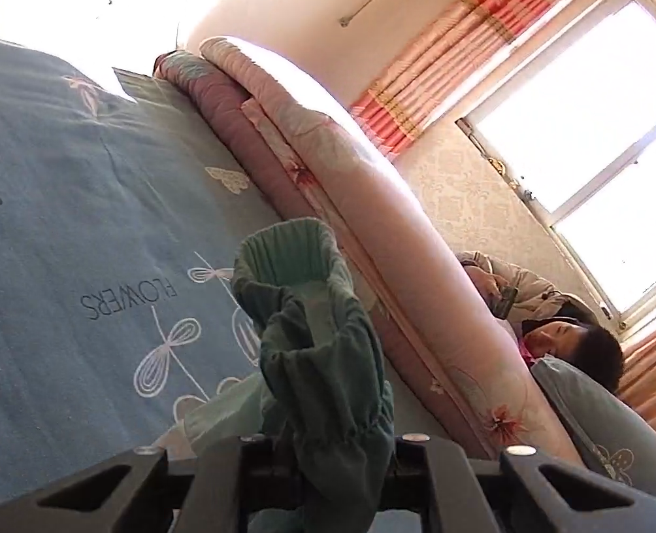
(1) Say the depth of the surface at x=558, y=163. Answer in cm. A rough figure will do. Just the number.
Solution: 229
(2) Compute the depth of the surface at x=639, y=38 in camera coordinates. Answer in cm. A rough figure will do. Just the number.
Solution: 203
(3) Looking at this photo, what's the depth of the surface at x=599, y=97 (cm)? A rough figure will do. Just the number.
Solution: 216
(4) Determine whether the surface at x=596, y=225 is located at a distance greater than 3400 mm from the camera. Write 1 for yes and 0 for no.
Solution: 0
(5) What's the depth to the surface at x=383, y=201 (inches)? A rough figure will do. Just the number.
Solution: 36
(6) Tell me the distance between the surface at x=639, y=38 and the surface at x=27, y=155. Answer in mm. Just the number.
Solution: 2779
